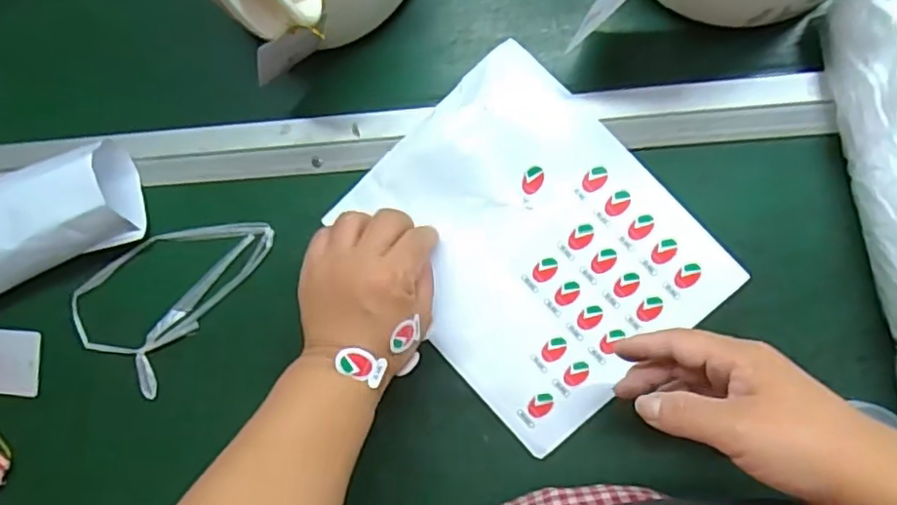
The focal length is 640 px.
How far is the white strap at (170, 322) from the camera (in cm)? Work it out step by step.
Edge pixels: (269, 224), (140, 390)
True size ~ 15.8 cm
Apparent size = sqrt((269 - 140)**2 + (390 - 224)**2) = 210 px
Distance from the camera = focal length * true size / apparent size = 640 * 15.8 / 210 = 48.2 cm
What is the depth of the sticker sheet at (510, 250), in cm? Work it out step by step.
Edge pixels: (464, 75), (696, 325)
True size ~ 23.6 cm
Apparent size = sqrt((696 - 464)**2 + (325 - 75)**2) = 341 px
Distance from the camera = focal length * true size / apparent size = 640 * 23.6 / 341 = 44.3 cm
